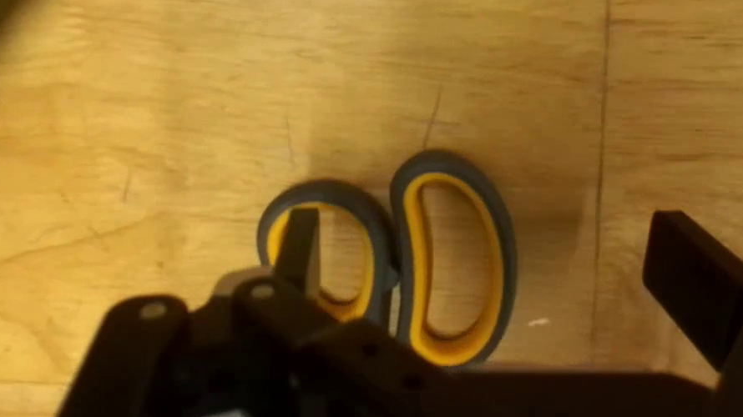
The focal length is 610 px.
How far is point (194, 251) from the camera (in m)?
0.200
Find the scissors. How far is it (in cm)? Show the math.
Location: (399, 248)
Edge pixels: (290, 188), (515, 291)
Size in the image = √((515 - 290)² + (291 - 188)²) = 247 px
Physical size ≈ 7.3 cm
Depth = focal length × physical size / size in the image = 610 × 7.3 / 247 = 18.0 cm
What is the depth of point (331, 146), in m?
0.183
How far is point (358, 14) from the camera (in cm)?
17.0
